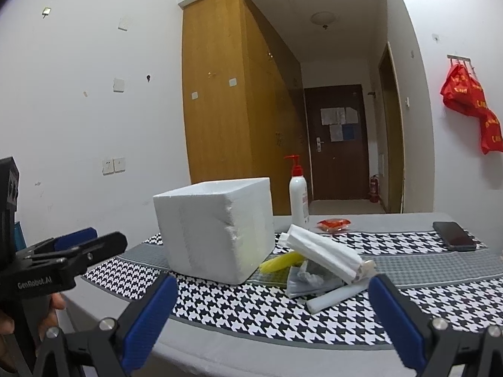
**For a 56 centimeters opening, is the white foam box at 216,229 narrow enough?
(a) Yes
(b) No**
(a)

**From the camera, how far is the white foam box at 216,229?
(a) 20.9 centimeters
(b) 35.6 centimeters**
(b)

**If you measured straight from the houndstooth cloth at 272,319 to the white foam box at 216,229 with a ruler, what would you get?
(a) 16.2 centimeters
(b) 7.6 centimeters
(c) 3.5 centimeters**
(a)

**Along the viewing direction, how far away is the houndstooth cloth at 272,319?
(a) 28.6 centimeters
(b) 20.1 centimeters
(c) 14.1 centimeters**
(a)

